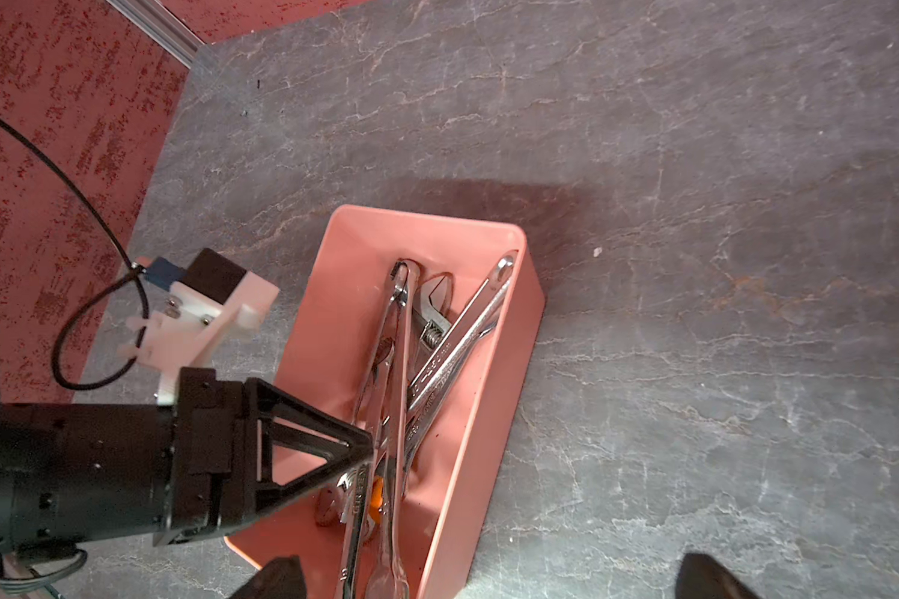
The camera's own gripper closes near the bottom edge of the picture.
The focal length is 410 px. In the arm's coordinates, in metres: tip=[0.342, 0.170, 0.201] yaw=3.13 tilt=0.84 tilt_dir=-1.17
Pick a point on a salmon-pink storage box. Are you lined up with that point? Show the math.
Salmon-pink storage box: at (368, 236)
Going straight down, the gripper lands at: (604, 518)
Offset right in the image ≈ -0.154 m
Offset up in the image ≈ 0.189 m
Image right, in the arm's axes = (cos(yaw), sin(yaw)) = (cos(3.13), sin(3.13)) = (-1.000, 0.012)
Image up, in the arm's axes = (-sin(yaw), cos(yaw)) = (-0.012, -1.000)
Move = offset right * image right + offset up * image up = -0.154 * (-1.000, 0.012) + 0.189 * (-0.012, -1.000) = (0.152, -0.191) m
Goal = tip + move = (0.342, 0.170) + (0.152, -0.191) = (0.494, -0.021) m
Distance to move = sqrt(0.152^2 + (-0.191)^2) = 0.244 m
Lined up (within 0.02 m)? 0.244 >= 0.02, so no
